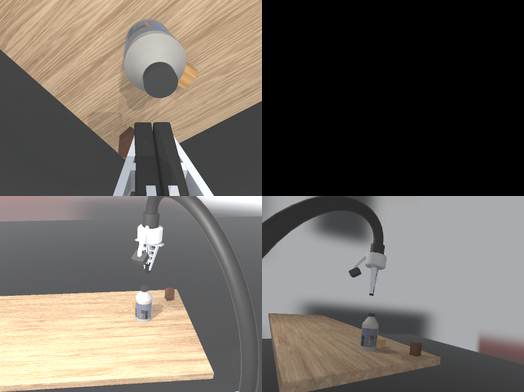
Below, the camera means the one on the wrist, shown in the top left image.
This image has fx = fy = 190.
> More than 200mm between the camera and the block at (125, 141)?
Yes.
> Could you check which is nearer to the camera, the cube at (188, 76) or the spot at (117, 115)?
The cube at (188, 76).
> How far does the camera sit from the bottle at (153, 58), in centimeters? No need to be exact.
17cm.
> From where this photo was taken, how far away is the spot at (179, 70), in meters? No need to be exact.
0.19m.
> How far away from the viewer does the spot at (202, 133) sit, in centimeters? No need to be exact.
151cm.
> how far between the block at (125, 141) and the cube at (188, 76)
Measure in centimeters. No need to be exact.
16cm.
